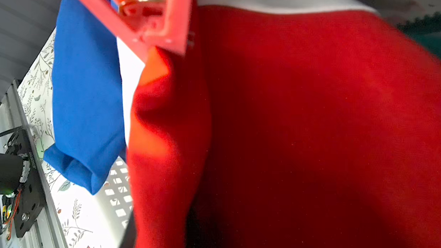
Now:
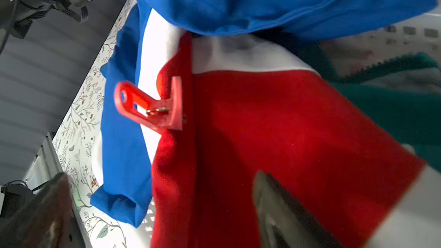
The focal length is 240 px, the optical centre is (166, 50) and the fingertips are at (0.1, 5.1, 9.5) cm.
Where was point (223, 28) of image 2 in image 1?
out of view
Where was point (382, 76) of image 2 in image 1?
[438, 32]
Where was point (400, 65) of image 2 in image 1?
out of view
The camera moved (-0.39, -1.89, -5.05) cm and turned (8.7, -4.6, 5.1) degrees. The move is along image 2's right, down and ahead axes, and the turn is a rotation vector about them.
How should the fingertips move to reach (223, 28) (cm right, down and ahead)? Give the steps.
Match in image 1: out of view, so can't triangulate
Depth by eye ≈ 14.1 cm
Right of the camera = (x - centre x) × depth / focal length = (223 - 166) × 14.1 / 240 = 3.3 cm
Down from the camera = (y - centre y) × depth / focal length = (28 - 50) × 14.1 / 240 = -1.3 cm
From the fingertips = (right, down, depth) - fingertips = (3.3, -1.3, 14.1) - (0.1, 5.1, 9.5) = (3.2, -6.4, 4.6) cm
Between the fingers? no
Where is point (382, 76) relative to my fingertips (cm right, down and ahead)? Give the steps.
Match in image 1: (438, 32)
Lens distortion: small
Corrected for the turn = (438, 32) rotated by (-8.7, 4.6, -5.1) degrees = (483, 41)
Parallax in x = 483 - 382 = 101 px
Pixels from centre = 483 - 166 = 317 px
Depth = (focal length × move right - pixels from centre × move ahead) / parallax = (240 × (-0.39) - 317 × (-5.05)) / 101 = (-93.6 - (-1600.85)) / 101 = 1507.25 / 101 = 14.9 cm
Right of the camera = (x - centre x) × depth / focal length = (382 - 166) × 14.9 / 240 = 13.4 cm
Down from the camera = (y - centre y) × depth / focal length = (76 - 50) × 14.9 / 240 = 1.6 cm
From the fingertips = (right, down, depth) - fingertips = (13.4, 1.6, 14.9) - (0.1, 5.1, 9.5) = (13.3, -3.5, 5.4) cm
Between the fingers? no
